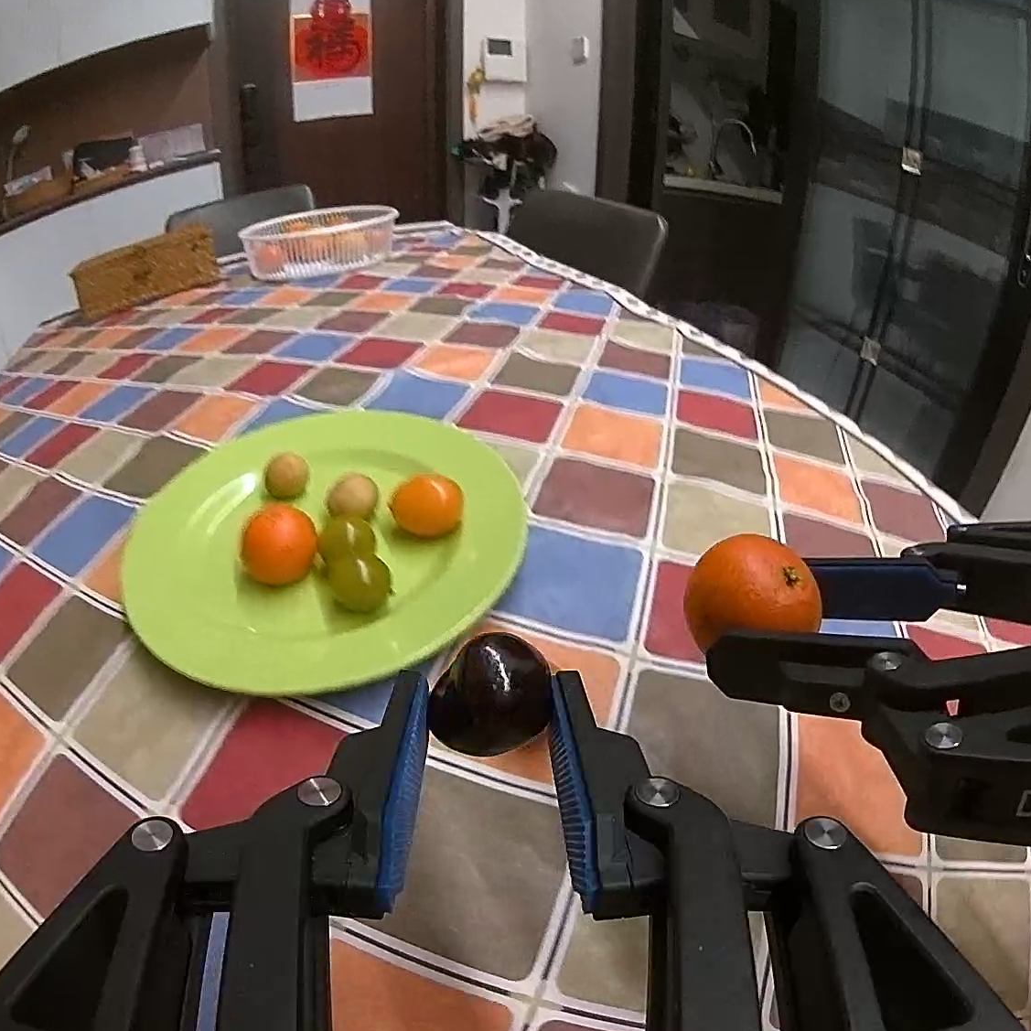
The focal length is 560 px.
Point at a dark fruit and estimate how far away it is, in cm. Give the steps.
Position in the image: (490, 704)
Endpoints: (456, 750), (534, 648)
Size in pixels = √((534 - 456)² + (750 - 648)²) = 128 px
Actual size ≈ 2.7 cm
Distance from the camera = focal length · actual size / size in pixels = 560 · 2.7 / 128 = 11.8 cm
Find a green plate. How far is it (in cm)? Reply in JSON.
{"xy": [226, 630], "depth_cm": 23.6}
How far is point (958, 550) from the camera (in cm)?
12.4
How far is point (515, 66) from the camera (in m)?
1.69
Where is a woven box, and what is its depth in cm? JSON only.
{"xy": [170, 263], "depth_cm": 71.9}
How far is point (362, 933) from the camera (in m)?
0.15
